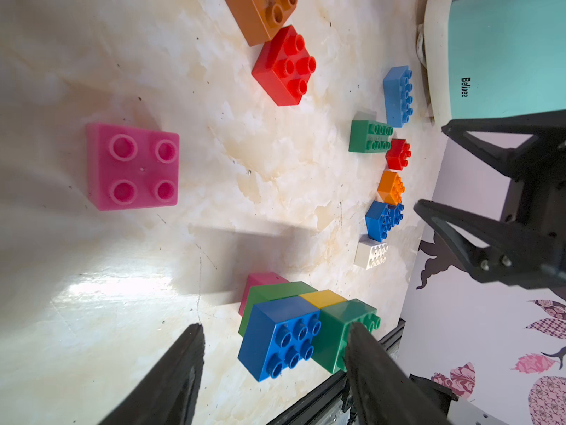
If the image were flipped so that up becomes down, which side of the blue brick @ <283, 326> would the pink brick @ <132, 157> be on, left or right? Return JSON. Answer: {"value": "left"}
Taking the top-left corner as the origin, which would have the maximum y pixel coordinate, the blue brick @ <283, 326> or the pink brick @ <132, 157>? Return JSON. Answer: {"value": "the blue brick"}
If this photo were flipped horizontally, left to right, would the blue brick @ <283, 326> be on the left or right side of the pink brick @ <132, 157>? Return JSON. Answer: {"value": "left"}
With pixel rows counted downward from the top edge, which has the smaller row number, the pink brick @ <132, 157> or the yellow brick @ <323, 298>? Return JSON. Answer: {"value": "the pink brick"}
